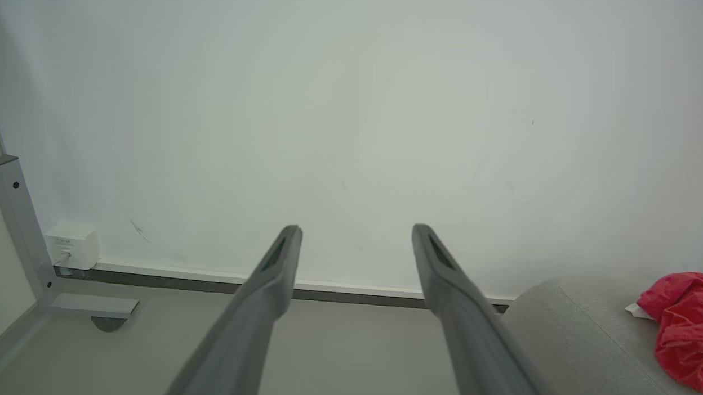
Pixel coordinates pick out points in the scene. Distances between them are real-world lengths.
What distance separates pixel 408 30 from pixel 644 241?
980 millimetres

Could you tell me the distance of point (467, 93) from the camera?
0.58 m

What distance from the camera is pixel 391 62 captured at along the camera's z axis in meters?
0.55

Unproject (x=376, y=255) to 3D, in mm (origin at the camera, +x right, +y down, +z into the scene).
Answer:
(67, 158, 734)

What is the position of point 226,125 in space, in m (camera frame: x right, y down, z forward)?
(-0.255, -0.146, 0.559)

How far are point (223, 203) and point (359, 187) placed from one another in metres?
0.32

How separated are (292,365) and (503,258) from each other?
64.5cm

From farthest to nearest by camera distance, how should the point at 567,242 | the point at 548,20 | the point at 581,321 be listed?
1. the point at 567,242
2. the point at 548,20
3. the point at 581,321

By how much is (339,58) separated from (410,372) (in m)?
0.71

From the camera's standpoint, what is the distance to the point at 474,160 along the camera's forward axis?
2.128 feet

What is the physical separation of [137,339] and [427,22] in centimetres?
88.2

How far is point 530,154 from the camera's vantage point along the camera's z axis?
65.8cm

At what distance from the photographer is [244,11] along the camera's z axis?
0.49 meters

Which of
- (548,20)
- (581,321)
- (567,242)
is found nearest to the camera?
(581,321)

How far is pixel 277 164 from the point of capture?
603 mm

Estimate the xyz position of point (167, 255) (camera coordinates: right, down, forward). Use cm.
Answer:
(-46.1, 14.6, 66.4)

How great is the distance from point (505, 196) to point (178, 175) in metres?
0.78

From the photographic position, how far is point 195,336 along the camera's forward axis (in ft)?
1.95

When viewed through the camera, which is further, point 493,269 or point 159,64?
point 493,269

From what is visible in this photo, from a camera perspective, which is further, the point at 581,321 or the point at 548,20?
the point at 548,20

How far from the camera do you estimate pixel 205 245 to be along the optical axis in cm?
66.5

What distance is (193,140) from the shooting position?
0.56m
